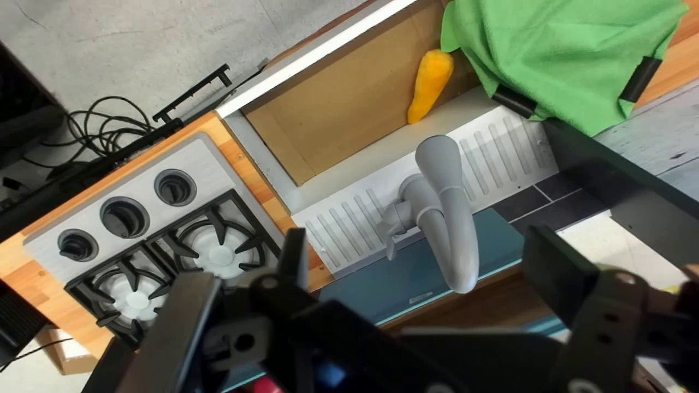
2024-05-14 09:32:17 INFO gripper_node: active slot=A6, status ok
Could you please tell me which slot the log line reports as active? The log line reports A6 as the active slot.
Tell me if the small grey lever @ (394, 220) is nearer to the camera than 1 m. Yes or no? Yes
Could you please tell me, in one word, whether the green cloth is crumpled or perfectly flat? Crumpled.
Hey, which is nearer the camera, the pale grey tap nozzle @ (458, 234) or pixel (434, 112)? pale grey tap nozzle @ (458, 234)
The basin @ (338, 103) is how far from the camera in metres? 0.549
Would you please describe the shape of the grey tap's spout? The spout is a curved, rounded tube that bends over like a hook.
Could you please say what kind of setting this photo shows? It shows a small or toy-like kitchen setup with a stove and a sink, standing in a room.
